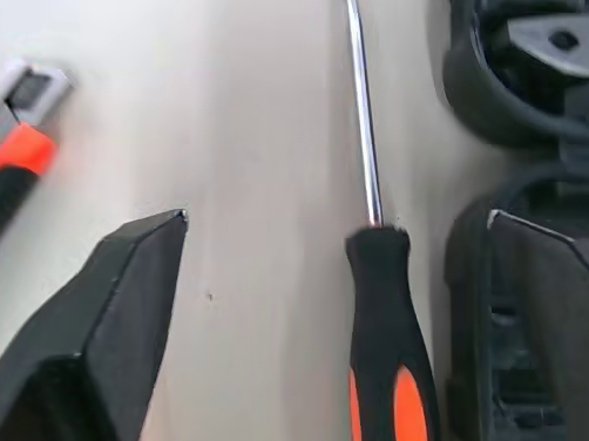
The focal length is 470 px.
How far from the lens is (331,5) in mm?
174

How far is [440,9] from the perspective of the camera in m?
0.181

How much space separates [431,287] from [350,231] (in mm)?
33

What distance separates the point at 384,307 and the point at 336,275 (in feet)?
0.068

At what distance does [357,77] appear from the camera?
0.556 feet

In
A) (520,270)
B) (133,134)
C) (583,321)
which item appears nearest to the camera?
(583,321)

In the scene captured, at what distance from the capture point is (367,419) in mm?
135

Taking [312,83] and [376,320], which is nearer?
[376,320]

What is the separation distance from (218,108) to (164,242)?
81mm

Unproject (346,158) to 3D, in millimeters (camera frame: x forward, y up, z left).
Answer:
(163, 22, -18)

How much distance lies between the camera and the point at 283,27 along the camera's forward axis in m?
0.170

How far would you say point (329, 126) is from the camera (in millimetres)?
164

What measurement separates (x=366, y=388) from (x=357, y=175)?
0.070m

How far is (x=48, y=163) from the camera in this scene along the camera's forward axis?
14.7 centimetres

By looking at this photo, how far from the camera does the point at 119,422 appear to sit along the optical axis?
0.070 metres

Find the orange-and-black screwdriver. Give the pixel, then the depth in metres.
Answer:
(390,317), 0.140 metres

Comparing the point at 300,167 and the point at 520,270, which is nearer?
the point at 520,270

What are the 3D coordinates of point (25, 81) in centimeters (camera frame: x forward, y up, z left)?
(15.0, 4.5, 8.7)
